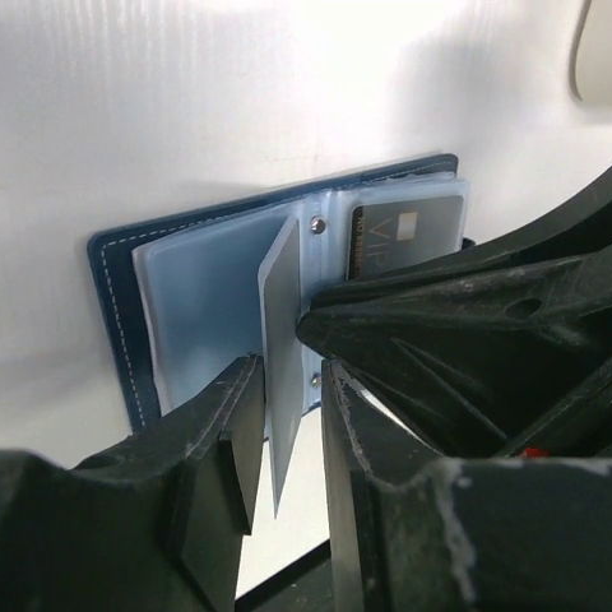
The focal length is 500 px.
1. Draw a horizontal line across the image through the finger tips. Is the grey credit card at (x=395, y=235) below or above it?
The grey credit card at (x=395, y=235) appears above the finger tips in the image.
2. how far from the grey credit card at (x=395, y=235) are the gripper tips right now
The gap is 7.6 cm.
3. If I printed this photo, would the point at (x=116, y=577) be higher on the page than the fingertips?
No.
